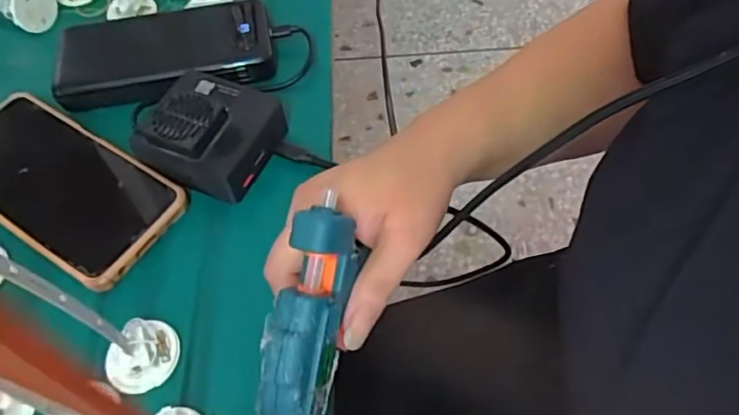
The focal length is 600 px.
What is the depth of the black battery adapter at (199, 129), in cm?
39.3
